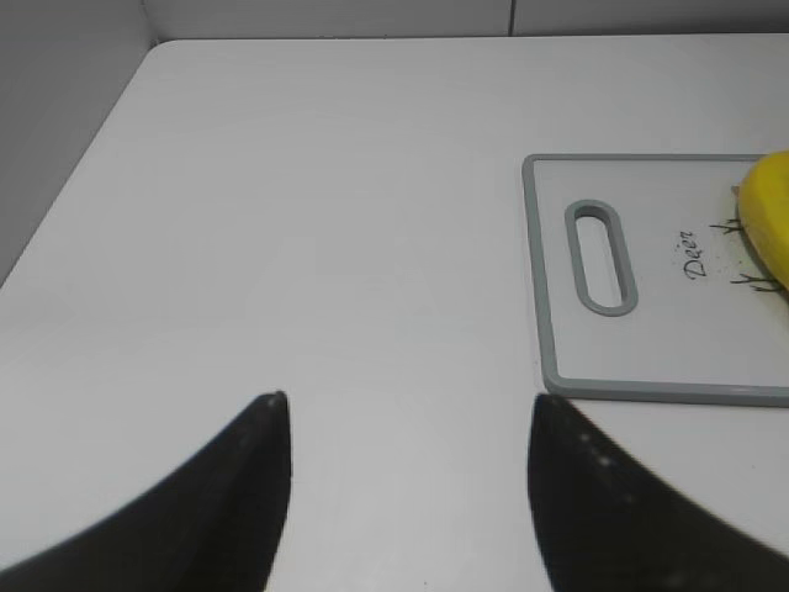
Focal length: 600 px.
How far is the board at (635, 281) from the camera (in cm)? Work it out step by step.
Real span ~ 15.9 cm
Edges: (533, 281), (776, 281)
Span in pixels = 776 - 533 = 243 px
Distance = focal length * real span / span in pixels = 600 * 15.9 / 243 = 39.3 cm
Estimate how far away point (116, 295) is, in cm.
44.0
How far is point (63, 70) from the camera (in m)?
0.534
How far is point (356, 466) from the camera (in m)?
0.346
